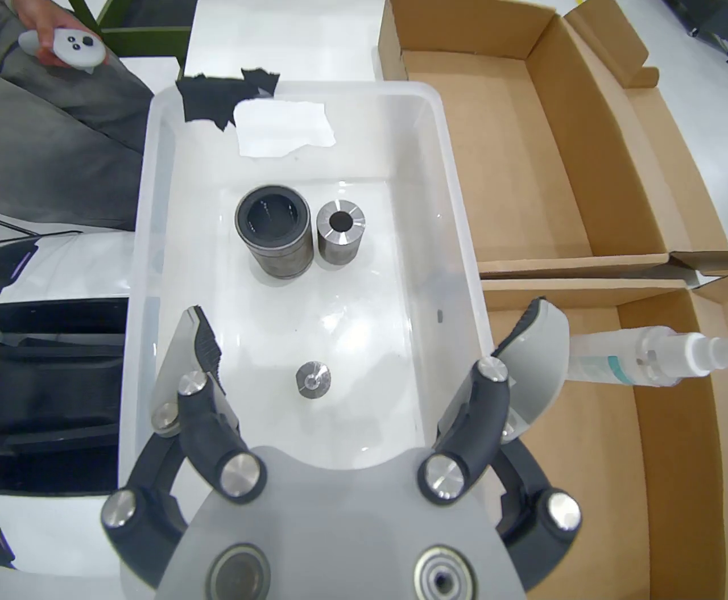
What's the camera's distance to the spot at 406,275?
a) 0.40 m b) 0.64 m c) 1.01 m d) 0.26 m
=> d) 0.26 m
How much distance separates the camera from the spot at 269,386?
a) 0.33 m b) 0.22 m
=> b) 0.22 m
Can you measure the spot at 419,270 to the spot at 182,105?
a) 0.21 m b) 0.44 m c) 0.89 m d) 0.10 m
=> a) 0.21 m
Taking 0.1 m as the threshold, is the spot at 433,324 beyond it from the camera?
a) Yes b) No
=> a) Yes
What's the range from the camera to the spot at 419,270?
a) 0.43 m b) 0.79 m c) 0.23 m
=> c) 0.23 m
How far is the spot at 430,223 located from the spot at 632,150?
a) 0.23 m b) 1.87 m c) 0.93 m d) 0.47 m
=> a) 0.23 m
